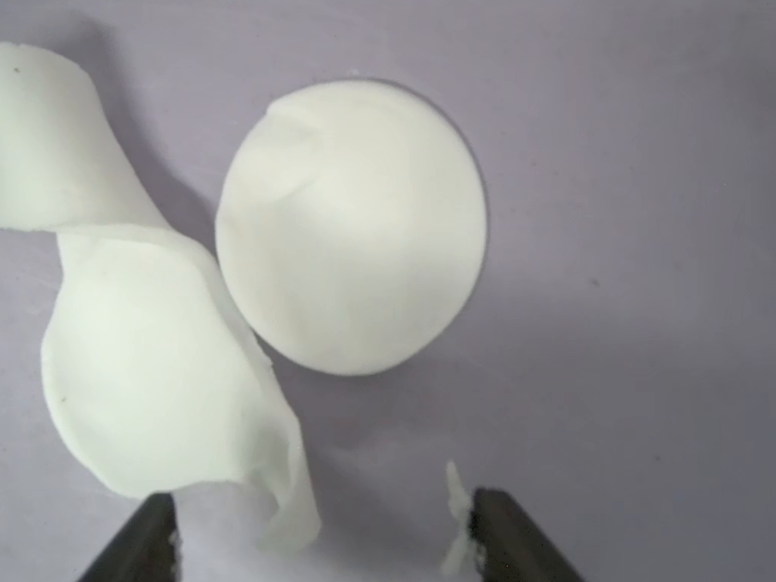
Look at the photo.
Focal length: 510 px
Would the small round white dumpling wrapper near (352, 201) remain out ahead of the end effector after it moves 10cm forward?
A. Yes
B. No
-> B.
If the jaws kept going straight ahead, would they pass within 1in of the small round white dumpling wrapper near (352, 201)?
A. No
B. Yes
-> A.
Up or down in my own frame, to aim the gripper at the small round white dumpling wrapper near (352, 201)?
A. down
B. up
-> B.
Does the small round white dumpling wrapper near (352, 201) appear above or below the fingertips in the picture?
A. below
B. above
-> B.
